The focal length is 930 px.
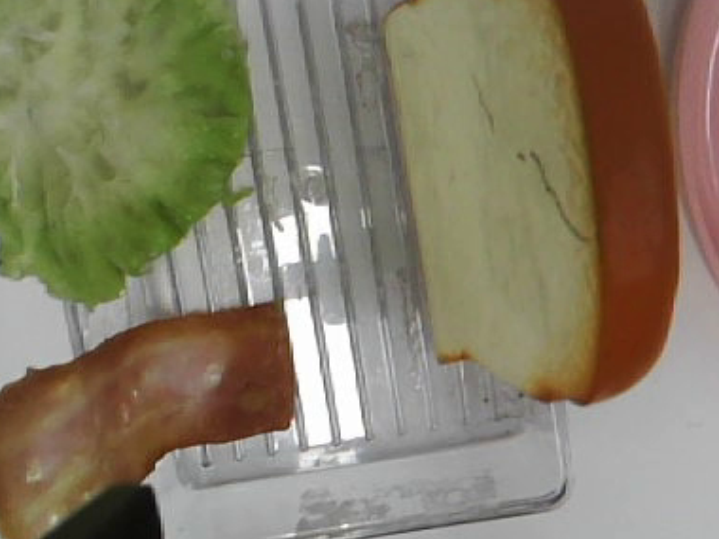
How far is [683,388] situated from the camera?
0.30m

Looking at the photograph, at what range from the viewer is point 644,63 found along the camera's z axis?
168 mm

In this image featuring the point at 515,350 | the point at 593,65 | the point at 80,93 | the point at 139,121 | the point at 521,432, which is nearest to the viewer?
the point at 593,65

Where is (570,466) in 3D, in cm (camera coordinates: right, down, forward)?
(7.1, 6.7, 31.0)

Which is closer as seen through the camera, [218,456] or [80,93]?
[80,93]

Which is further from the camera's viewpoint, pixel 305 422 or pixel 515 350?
pixel 305 422

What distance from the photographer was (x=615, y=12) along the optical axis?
0.17 meters

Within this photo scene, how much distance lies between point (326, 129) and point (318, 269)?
0.04 metres

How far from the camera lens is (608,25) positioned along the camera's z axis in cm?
16.7

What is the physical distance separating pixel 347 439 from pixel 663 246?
166 mm

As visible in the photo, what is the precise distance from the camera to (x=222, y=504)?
1.041ft

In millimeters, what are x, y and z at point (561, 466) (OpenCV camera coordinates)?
(68, 67, 310)

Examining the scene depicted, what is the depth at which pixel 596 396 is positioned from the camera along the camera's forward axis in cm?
18.7

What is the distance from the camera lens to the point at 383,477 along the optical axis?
12.35 inches

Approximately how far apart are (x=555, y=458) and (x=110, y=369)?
5.73 inches

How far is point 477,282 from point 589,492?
0.11m

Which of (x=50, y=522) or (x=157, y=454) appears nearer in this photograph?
(x=50, y=522)

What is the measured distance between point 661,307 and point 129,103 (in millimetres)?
175

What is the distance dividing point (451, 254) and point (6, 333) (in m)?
0.15

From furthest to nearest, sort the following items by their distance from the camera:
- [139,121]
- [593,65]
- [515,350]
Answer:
[139,121] → [515,350] → [593,65]

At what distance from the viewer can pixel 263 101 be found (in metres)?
0.30

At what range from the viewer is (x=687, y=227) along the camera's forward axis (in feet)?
0.99

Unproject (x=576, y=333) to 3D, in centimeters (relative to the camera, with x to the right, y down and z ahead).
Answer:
(4.3, 1.3, 18.4)
